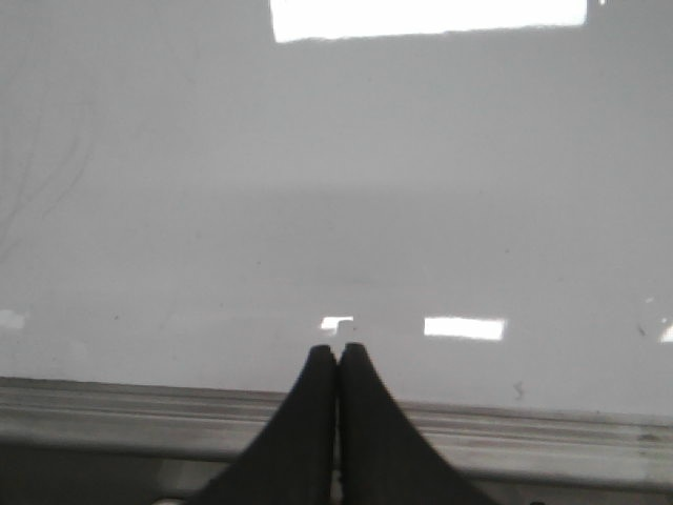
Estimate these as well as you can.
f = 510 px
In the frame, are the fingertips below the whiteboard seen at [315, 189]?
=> yes
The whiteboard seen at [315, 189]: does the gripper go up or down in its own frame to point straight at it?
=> up
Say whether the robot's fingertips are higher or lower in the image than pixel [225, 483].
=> higher
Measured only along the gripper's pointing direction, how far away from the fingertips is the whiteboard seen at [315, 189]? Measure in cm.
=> 6.5 centimetres
